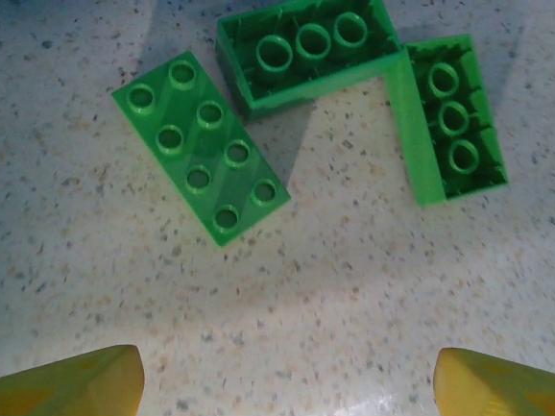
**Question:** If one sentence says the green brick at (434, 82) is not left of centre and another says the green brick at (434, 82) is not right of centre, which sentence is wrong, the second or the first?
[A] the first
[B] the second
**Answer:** B

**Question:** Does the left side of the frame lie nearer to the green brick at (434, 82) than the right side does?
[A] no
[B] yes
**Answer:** A

